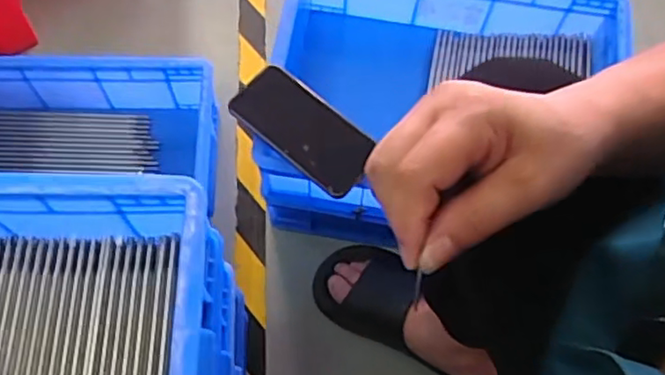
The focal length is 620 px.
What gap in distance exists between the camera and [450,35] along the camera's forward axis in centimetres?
84.1

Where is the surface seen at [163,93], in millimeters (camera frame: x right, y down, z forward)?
(-234, -129, 861)

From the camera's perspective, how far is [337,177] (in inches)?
25.22

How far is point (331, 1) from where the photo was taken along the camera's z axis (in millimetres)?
824

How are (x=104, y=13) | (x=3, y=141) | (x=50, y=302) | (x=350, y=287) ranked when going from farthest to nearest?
1. (x=104, y=13)
2. (x=3, y=141)
3. (x=350, y=287)
4. (x=50, y=302)

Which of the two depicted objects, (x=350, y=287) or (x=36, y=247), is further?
(x=350, y=287)

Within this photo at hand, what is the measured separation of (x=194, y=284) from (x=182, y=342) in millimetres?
37

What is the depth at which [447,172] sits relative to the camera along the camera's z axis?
10.88 inches

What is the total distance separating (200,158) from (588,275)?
21.79 inches

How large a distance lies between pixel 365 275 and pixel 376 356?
0.113 meters

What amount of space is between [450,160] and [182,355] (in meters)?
0.211

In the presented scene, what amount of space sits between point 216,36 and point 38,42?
0.885 ft

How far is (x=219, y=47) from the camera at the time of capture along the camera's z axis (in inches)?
40.52

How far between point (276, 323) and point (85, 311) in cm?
35.4

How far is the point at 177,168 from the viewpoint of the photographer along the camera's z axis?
86.3 centimetres

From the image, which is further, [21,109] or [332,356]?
[21,109]

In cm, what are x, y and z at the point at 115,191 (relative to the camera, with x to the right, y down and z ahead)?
(-14.6, 0.3, 42.2)

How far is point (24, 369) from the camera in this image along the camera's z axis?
17.76 inches

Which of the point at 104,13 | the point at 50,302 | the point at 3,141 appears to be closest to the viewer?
the point at 50,302

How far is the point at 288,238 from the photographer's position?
83.3cm

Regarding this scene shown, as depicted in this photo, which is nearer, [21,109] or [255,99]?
[255,99]

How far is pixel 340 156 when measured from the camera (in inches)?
25.53

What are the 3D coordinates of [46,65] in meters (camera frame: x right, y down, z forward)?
(-0.373, -0.159, 0.813)
